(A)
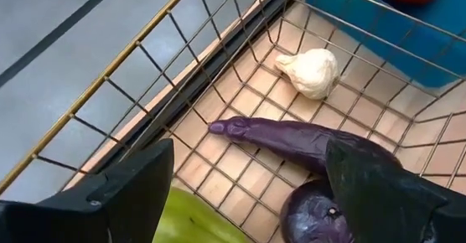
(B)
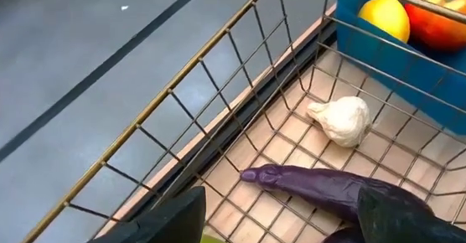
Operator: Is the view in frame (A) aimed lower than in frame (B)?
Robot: yes
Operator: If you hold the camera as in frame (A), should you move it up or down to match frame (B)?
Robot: up
